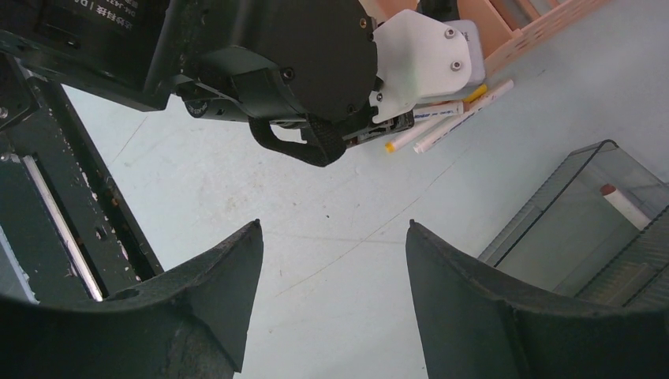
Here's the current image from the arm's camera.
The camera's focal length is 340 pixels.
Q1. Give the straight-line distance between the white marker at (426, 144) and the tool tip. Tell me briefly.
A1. It measures 24 cm.

